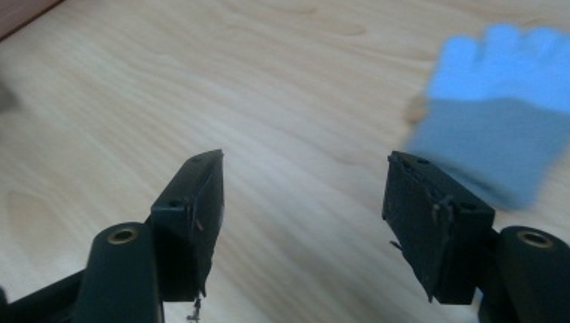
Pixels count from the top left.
How far is the point at (329, 295) away from the point at (115, 251)? (in centimetres) -> About 10.6 cm apart.
Is the point at (329, 295) at less than 9 cm from the camera? -> No.
Need depth of the point at (115, 251) from the camera. (in centimetres) -> It's about 6.1 cm away.
Can you measure the point at (495, 242) to the point at (505, 17)? (in centimetres) -> Somewhere around 21.6 cm.
